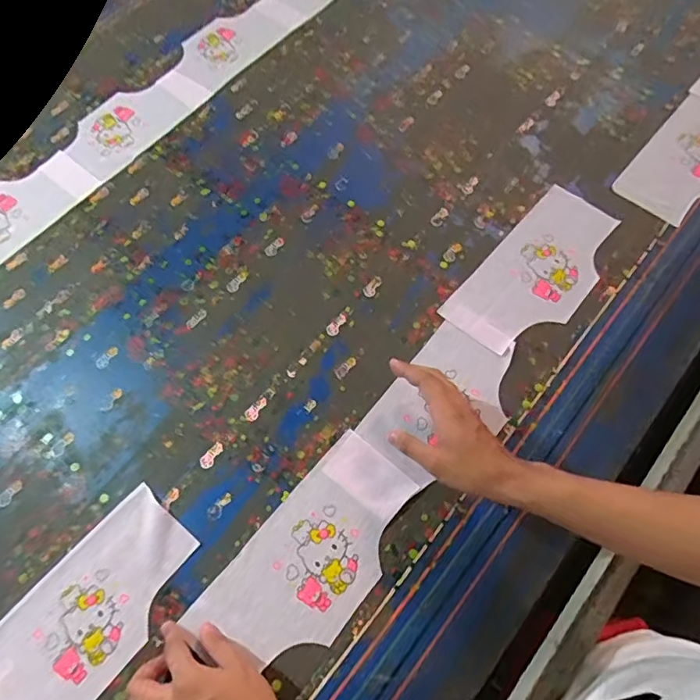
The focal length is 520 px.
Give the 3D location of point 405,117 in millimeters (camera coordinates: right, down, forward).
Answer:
(93, -386, 859)

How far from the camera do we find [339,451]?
619mm

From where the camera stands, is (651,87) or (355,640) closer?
(355,640)

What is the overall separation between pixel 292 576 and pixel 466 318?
1.256 feet

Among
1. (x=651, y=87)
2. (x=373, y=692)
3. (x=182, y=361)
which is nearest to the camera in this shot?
(x=373, y=692)

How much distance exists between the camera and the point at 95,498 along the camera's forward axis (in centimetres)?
61.2

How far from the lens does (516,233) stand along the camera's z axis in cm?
74.5

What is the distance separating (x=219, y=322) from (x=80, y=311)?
20.3cm

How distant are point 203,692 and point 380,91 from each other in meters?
0.886

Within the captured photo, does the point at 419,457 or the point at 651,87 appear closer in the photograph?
the point at 419,457

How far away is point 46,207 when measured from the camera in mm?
819

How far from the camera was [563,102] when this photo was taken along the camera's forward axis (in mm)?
852

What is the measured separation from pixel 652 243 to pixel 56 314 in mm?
850

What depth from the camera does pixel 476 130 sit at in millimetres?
829

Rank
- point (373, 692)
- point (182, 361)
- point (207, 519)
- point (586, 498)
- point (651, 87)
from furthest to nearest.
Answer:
point (651, 87)
point (182, 361)
point (207, 519)
point (373, 692)
point (586, 498)

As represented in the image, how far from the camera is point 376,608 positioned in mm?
551

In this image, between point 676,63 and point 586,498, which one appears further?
point 676,63

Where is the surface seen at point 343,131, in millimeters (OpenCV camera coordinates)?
(-11, -358, 849)

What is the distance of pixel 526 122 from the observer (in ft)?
2.765

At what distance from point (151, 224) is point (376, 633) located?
0.637 meters

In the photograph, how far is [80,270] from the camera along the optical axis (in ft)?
2.475

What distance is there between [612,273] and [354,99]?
510 millimetres

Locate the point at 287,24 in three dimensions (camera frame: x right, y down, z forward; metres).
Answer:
(-0.118, -0.620, 0.986)
